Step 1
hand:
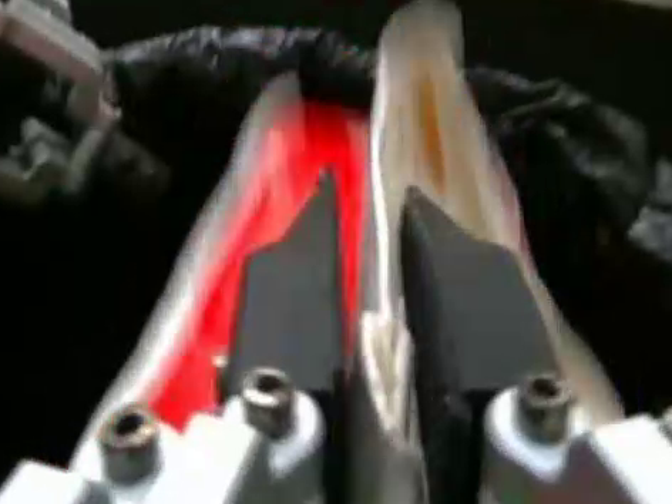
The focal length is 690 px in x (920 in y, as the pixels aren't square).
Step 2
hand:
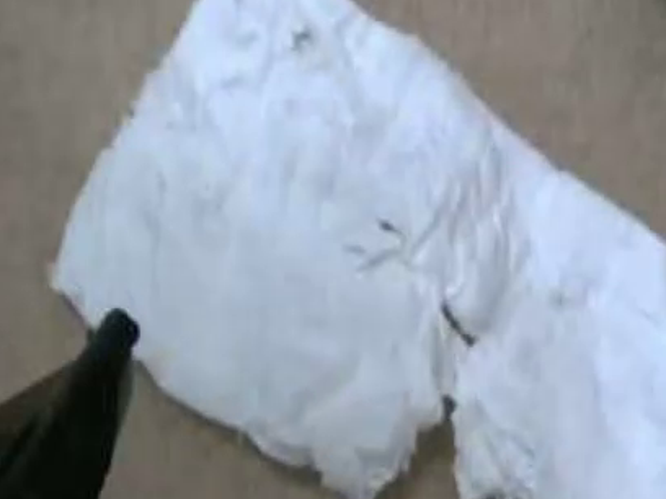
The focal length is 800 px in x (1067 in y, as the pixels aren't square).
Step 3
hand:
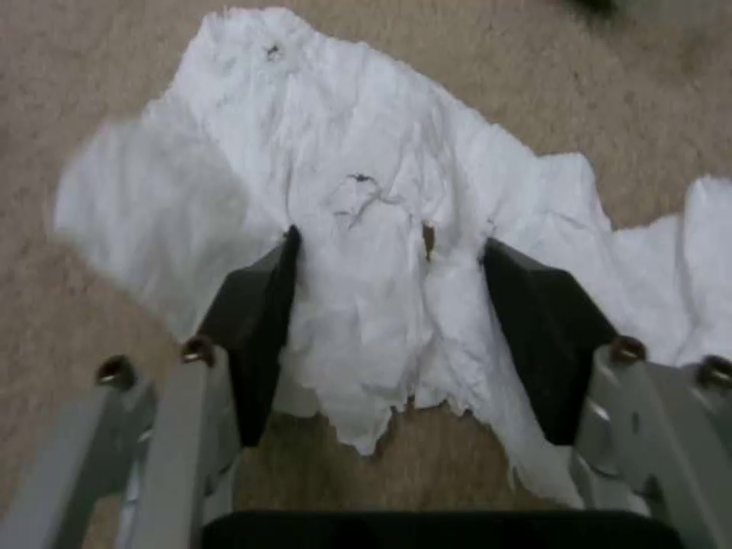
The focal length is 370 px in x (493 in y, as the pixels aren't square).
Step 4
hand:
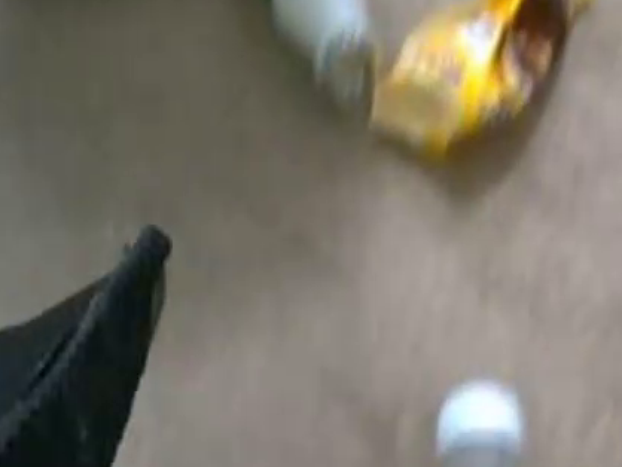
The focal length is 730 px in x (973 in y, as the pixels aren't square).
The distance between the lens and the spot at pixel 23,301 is 27.0 cm.
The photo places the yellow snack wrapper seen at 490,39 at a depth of 34.4 cm.
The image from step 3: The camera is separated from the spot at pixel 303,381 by 12.3 cm.
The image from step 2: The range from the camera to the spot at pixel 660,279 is 19.4 cm.
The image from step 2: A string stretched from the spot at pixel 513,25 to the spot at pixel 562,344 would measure 8.4 cm.
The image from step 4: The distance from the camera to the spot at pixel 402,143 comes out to 32.7 cm.
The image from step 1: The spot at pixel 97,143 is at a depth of 22.4 cm.
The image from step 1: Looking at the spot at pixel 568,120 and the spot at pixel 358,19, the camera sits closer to the spot at pixel 568,120.
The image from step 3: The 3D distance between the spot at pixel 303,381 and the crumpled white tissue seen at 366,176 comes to 5.7 cm.
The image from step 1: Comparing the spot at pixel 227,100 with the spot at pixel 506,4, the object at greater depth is the spot at pixel 506,4.
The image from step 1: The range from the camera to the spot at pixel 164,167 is 23.1 cm.
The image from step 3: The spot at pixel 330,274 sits 12.8 cm from the camera.
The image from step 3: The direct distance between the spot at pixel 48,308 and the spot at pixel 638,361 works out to 18.3 cm.
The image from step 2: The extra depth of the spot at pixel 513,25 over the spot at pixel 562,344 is 5.1 cm.
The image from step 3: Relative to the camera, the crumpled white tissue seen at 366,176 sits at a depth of 13.2 cm.
